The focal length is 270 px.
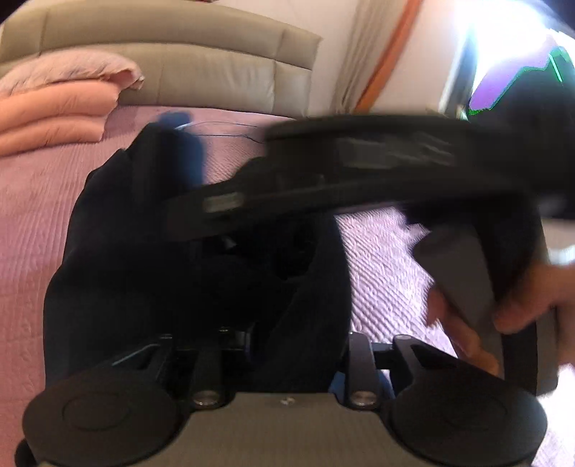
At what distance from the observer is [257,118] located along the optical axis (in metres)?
1.217

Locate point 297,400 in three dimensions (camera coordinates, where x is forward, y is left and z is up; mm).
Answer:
(60, -3, -38)

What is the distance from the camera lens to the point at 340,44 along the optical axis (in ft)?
4.975

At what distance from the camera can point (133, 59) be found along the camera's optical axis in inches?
33.44

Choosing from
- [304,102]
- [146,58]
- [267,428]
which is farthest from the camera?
[304,102]

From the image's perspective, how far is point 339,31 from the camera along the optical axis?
4.729 ft

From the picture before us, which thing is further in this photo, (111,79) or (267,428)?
(111,79)

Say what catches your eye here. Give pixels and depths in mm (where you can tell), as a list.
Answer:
- dark navy garment [179,252]
- pink bed cover [35,215]
- bright window [502,53]
- beige padded headboard [179,53]: 966 mm

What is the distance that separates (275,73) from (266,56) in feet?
0.389

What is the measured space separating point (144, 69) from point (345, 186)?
137.6cm

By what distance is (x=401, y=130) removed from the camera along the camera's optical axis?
5.7 centimetres

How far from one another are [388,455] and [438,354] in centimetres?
4.9

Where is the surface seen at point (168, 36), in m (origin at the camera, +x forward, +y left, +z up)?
(0.889, 0.578, 1.051)

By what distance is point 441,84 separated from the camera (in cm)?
127.6

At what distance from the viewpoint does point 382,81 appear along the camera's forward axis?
4.900 feet

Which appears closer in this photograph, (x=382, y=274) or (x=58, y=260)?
(x=58, y=260)

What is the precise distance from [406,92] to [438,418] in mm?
1942

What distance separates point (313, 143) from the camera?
6.1 cm
